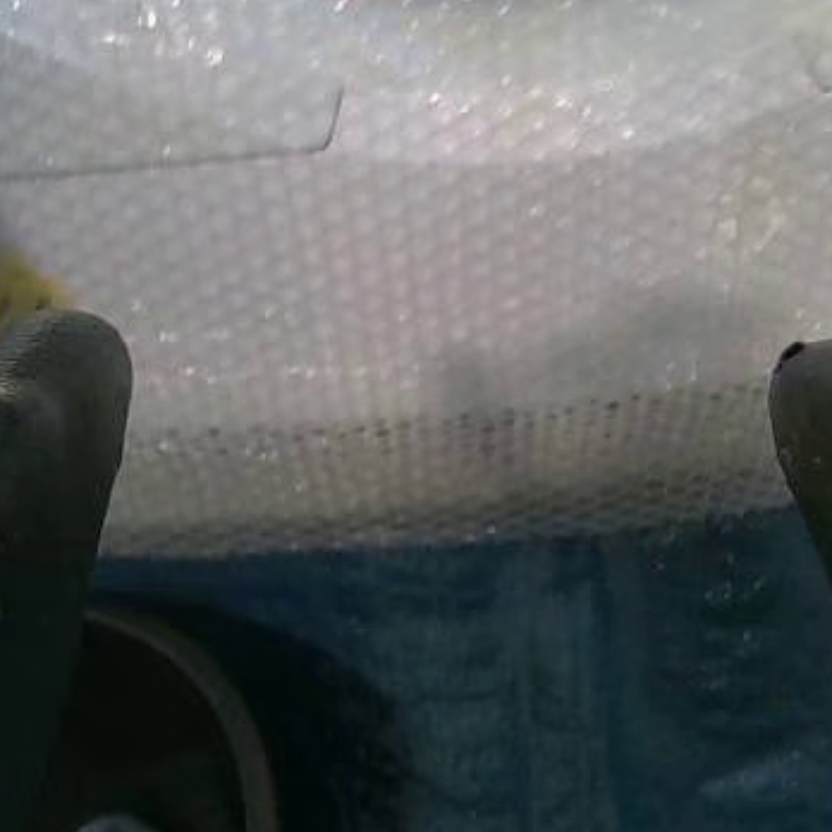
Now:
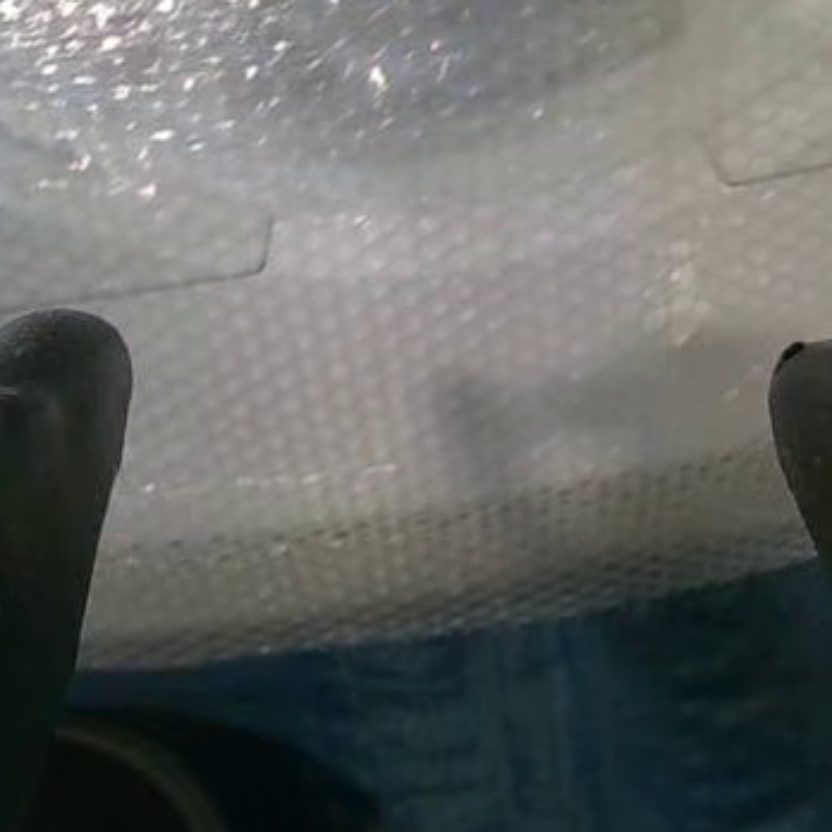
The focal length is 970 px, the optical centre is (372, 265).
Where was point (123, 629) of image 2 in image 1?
[151, 516]
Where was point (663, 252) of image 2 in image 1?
[746, 156]
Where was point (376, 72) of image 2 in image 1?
out of view
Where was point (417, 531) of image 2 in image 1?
[460, 434]
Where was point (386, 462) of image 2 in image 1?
[436, 359]
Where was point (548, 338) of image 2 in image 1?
[618, 240]
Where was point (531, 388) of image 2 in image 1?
[594, 292]
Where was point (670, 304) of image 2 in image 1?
[746, 213]
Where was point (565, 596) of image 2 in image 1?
[602, 511]
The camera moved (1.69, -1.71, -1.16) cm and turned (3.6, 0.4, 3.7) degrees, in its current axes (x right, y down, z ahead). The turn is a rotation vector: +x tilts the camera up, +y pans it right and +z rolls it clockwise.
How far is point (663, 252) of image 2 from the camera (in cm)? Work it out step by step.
Match in image 1: (746, 156)
Lens distortion: small
Without the rotation = (746, 156) rotated by (-3.6, -0.4, -3.7) degrees = (730, 194)
Shift in x = 730 - 663 = 67 px
Pixels from centre = 730 - 372 = 358 px
Depth = (focal length · move right - pixels from centre · move ahead) / shift = (970 · 1.69 - 358 · (-1.16)) / 67 = (1639.3 - (-415.28)) / 67 = 2054.58 / 67 = 30.7 cm
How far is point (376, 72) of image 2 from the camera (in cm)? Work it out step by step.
Match in image 1: out of view, so can't triangulate
Estimated depth ≈ 27.1 cm
